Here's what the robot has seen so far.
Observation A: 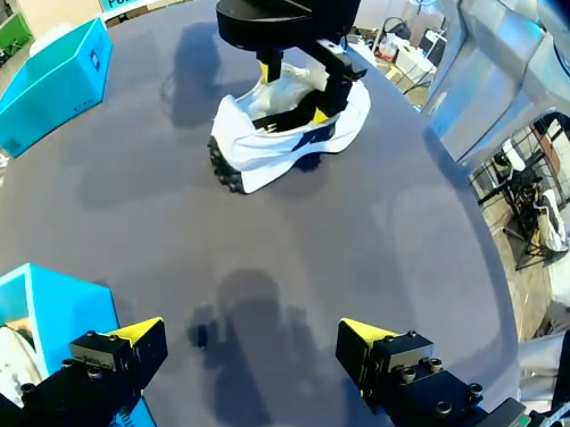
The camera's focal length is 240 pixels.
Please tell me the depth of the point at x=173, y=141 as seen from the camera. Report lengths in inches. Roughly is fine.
13
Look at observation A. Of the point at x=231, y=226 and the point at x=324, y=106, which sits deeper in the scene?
point at x=231, y=226
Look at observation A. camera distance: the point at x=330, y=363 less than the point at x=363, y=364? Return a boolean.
false
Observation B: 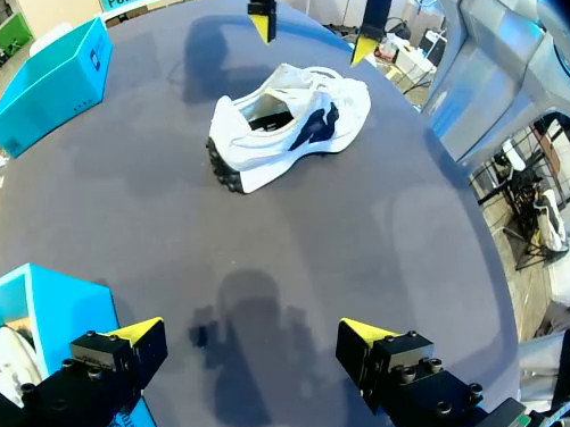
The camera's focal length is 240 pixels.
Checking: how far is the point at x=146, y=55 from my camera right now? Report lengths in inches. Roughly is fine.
18
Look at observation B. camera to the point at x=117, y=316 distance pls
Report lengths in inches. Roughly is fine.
9
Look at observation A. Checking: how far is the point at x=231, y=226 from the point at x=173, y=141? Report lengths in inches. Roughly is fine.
7
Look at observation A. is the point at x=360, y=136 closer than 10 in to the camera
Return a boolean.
false
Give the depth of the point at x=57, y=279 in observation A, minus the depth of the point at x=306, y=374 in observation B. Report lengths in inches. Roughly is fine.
-4
